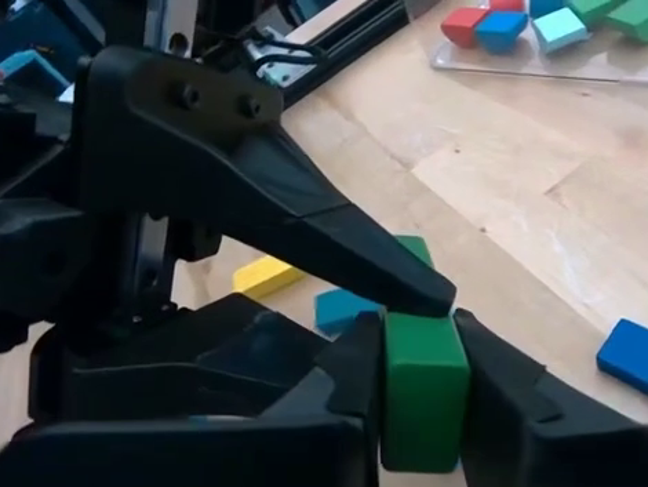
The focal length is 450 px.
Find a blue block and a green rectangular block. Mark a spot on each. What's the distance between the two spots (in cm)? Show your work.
Blue block: at (499, 29), depth ~ 38.5 cm
Green rectangular block: at (428, 367), depth ~ 7.7 cm
Offset in the image plane ~ 23.5 cm
Depth offset = 38.5 - 7.7 = 30.8 cm
Total distance = sqrt(offset in the image plane**2 + depth offset**2) = sqrt(23.5**2 + 30.8**2) = 38.7 cm
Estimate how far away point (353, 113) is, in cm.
43.9
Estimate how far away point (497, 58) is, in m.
0.398
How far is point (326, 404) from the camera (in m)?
0.061
